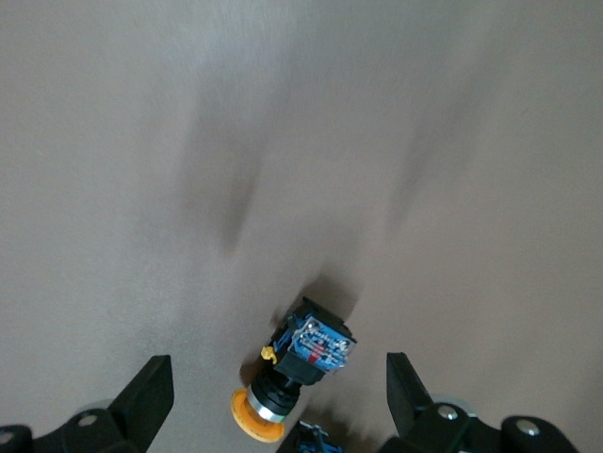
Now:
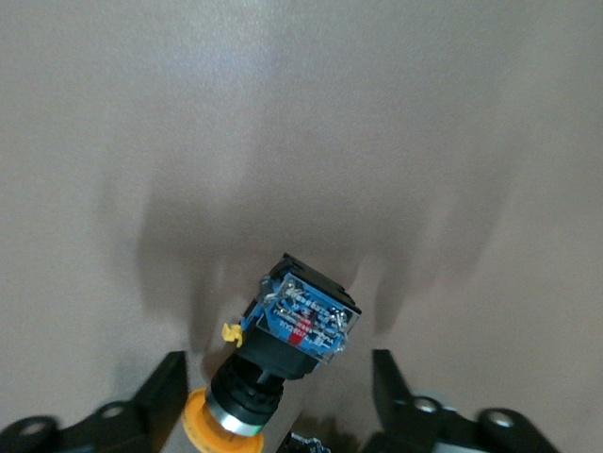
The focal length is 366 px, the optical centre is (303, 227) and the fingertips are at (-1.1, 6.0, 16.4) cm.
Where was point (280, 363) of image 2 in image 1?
[302, 374]
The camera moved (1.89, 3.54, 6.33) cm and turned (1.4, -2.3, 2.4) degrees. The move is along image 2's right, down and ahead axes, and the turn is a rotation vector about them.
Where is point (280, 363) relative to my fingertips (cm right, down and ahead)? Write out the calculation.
In image 1: (302, 374)
Lens distortion: small
Corrected for the turn = (302, 374) rotated by (-1.4, 2.3, -2.4) degrees = (323, 384)
Disparity in x = 323 − 280 = 43 px
Pixels from centre = 323 − 303 = 20 px
Depth = (focal length × move right − pixels from centre × move ahead) / disparity = (366 × 1.89 − 20 × 6.33) / 43 = (691.74 − 126.6) / 43 = 565.14 / 43 = 13.1 cm
Right of the camera = (x − centre x) × depth / focal length = (280 − 303) × 13.1 / 366 = -0.8 cm
Down from the camera = (y − centre y) × depth / focal length = (363 − 227) × 13.1 / 366 = 4.9 cm
From the fingertips = (right, down, depth) − fingertips = (-0.8, 4.9, 13.1) − (-1.1, 6.0, 16.4) = (0.3, -1.1, -3.3) cm
Would the fingertips close on that exact spot? maybe
